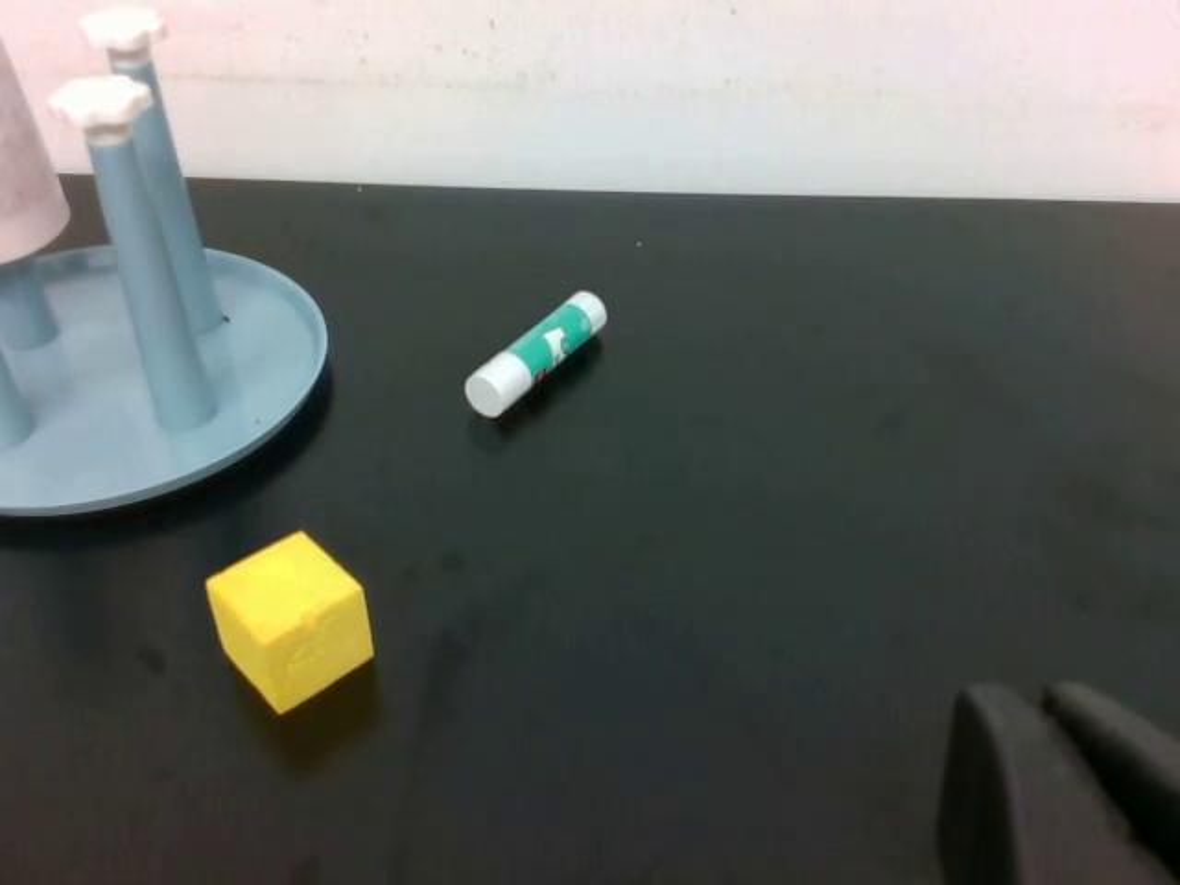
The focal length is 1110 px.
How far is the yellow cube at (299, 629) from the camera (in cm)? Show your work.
True size ≈ 4.9 cm
Edges: (252, 553), (333, 683)
Size in the image = sqrt((333 - 252)^2 + (683 - 553)^2) = 153 px
Distance from the camera = focal length * true size / size in the image = 1110 * 4.9 / 153 = 35.5 cm
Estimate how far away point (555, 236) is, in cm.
58.6
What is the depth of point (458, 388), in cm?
48.2
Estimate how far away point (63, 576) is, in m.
0.40
